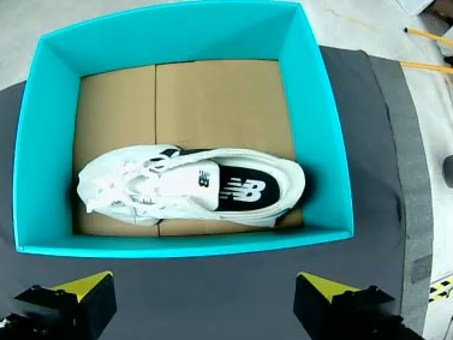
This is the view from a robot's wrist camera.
Input: To set a sponge in the same half of the image as the sneaker, should the robot put it in the right or left half?
Output: left
Input: If you scatter-plot the objects' pixel coordinates on matplotlib's default y-up axes without inverting them, which of the shoebox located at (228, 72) or the sneaker is plotted higher?
Output: the sneaker
Input: If a printer prints this photo starting from its top edge, which of the sneaker or the shoebox gets printed first?
Output: the shoebox
Input: In the camera view, does sliding the black insole away from the sneaker mean moving it left or right?
Output: right
